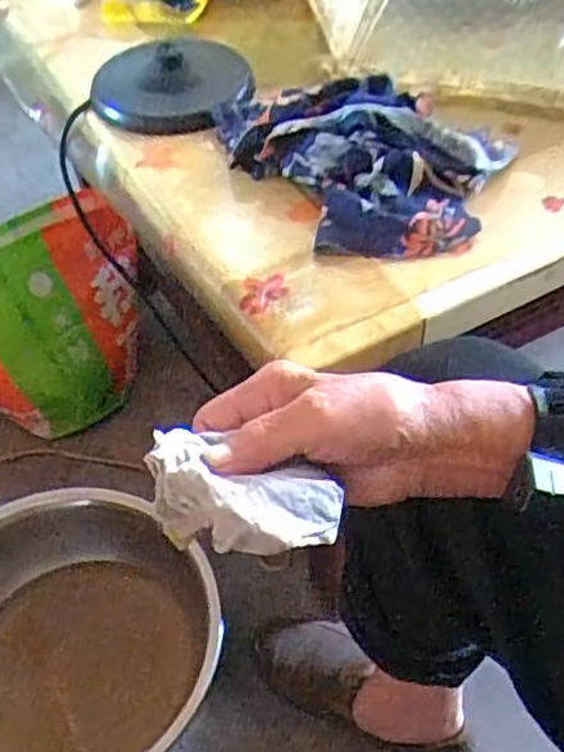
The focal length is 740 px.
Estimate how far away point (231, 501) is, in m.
0.369
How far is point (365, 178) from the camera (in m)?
0.587
